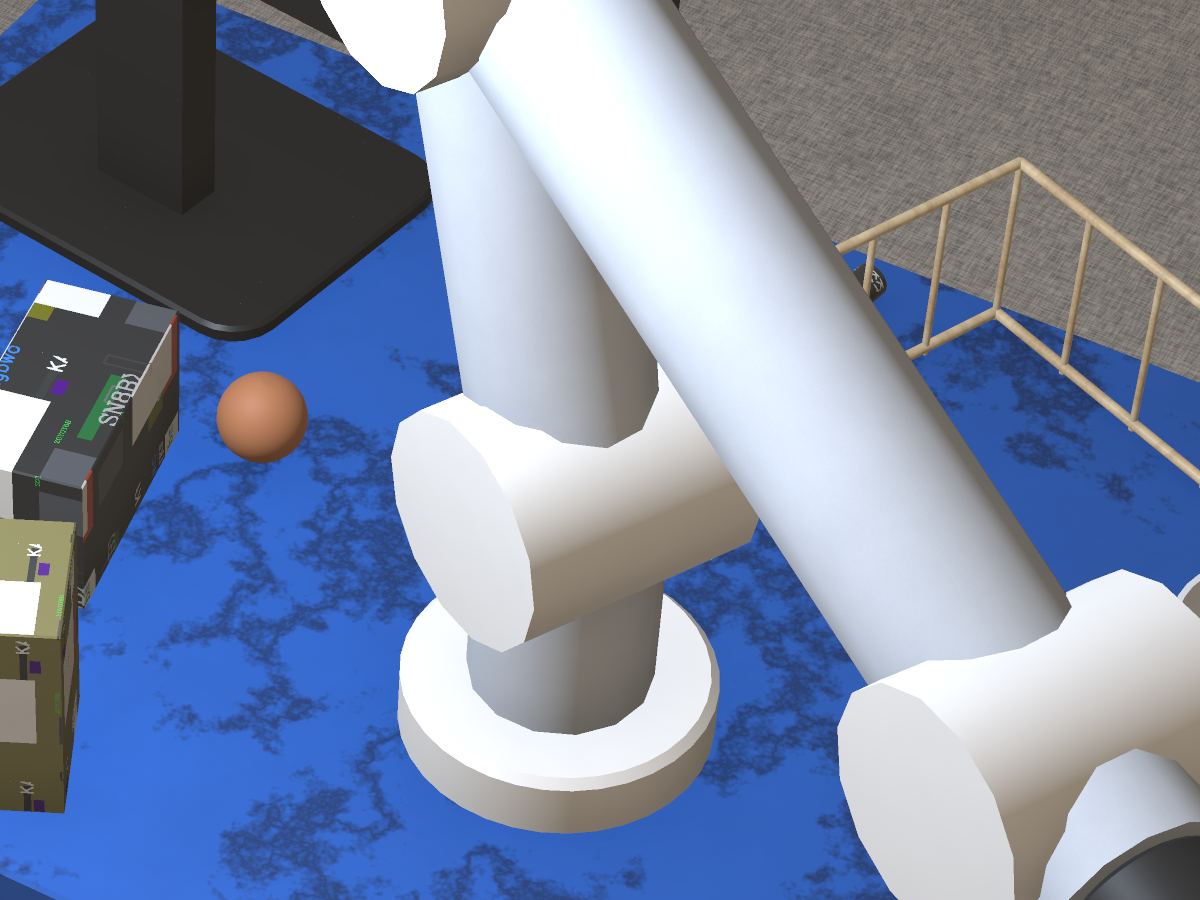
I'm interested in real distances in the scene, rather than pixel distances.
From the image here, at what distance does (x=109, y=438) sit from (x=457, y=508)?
211 mm

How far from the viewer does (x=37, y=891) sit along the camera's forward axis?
189.3 cm

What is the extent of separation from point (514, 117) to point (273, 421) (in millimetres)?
368

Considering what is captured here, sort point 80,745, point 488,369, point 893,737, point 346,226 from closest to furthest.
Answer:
point 893,737, point 488,369, point 80,745, point 346,226

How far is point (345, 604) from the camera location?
6.653 feet

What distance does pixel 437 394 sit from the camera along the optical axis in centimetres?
213.6

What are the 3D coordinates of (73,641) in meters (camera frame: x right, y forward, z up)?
(-0.227, 1.921, -0.083)

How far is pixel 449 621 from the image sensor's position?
77.76 inches

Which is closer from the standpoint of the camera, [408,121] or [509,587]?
[509,587]

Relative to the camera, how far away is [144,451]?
205.1cm

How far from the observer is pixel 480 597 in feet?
6.116

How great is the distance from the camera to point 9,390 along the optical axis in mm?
2006

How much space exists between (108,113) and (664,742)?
479mm

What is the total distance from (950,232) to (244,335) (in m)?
1.175

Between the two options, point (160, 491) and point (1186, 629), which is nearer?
point (1186, 629)

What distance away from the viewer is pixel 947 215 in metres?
2.119

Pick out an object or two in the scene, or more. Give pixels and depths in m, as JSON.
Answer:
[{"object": "box", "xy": [87, 415], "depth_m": 1.997}]

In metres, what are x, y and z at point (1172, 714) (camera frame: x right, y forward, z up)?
(0.212, 1.654, -0.098)
